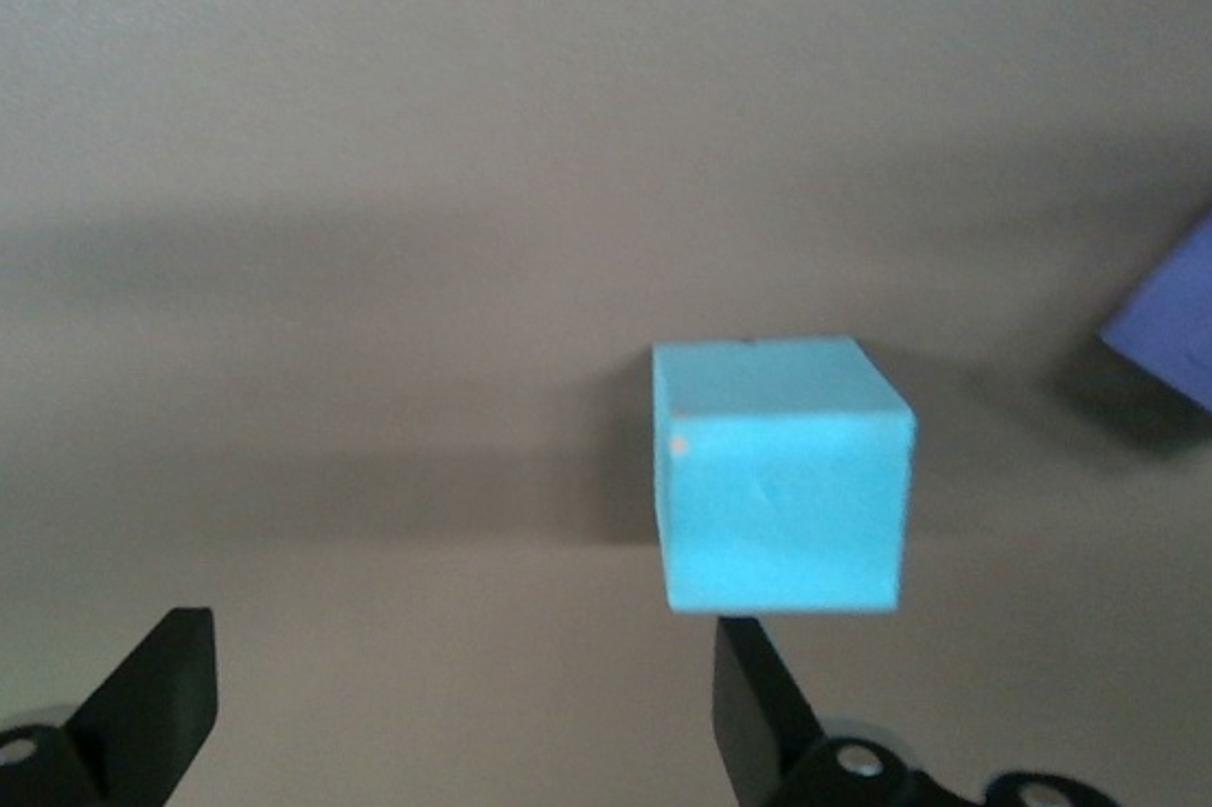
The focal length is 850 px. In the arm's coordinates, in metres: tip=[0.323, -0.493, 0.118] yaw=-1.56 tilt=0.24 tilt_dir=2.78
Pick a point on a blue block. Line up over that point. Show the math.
Blue block: at (779, 476)
Going straight down, the gripper lands at: (521, 407)
Error right in the picture ≈ 0.071 m
Error up in the picture ≈ 0.008 m, ignoring height (the point only appears below the landing spot because of the viewpoint)
Picture right, in the arm's axes = (cos(yaw), sin(yaw)) = (cos(-1.56), sin(-1.56)) = (0.011, -1.000)
Picture up, in the arm's axes = (-sin(yaw), cos(yaw)) = (1.000, 0.011)
Move = error right × picture right + error up × picture up = 0.071 × (0.011, -1.000) + 0.008 × (1.000, 0.011) = (0.009, -0.071) m
New position = tip + move = (0.323, -0.493) + (0.009, -0.071) = (0.332, -0.564) m
Length of the move = √(0.009² + (-0.071)²) = 0.072 m
Already lined up (within 0.02 m)? 0.072 ≥ 0.02, so no
